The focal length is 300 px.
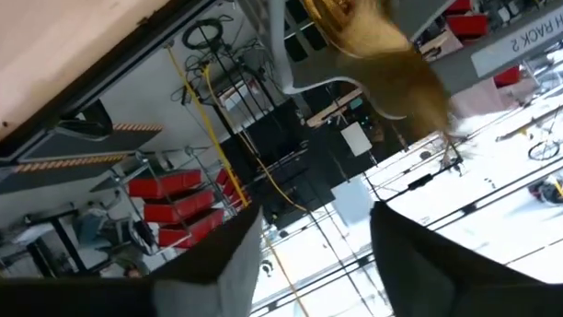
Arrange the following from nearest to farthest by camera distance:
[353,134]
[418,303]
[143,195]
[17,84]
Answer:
[418,303] → [17,84] → [353,134] → [143,195]

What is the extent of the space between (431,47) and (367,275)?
7.790 ft

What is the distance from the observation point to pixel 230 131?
2703 millimetres

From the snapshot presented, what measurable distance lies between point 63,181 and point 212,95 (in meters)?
1.487

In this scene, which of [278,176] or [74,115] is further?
[278,176]

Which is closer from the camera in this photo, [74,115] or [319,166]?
[74,115]

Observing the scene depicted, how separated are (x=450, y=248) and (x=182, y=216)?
10.865 feet

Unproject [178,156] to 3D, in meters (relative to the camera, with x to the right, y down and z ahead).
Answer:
(-1.340, -0.030, 3.874)

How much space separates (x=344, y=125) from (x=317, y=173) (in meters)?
0.473

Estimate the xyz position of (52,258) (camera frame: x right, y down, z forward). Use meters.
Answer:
(-2.438, 1.064, 3.120)

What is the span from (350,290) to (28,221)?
340.0 centimetres

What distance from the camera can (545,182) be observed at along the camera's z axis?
318.8cm

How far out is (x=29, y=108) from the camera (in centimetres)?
28.7

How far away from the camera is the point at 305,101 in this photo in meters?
2.430

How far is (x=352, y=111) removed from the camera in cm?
244.7

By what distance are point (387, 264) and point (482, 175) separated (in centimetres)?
384.4

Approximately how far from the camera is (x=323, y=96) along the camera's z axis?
94.10 inches

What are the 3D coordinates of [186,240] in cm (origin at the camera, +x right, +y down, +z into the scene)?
(-98.2, 85.0, 304.3)

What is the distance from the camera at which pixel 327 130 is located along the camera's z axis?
2646mm

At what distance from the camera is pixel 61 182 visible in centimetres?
253.8

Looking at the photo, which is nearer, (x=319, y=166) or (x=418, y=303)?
(x=418, y=303)

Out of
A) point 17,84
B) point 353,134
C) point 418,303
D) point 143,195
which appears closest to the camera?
point 418,303

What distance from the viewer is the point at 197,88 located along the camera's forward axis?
8.206 feet
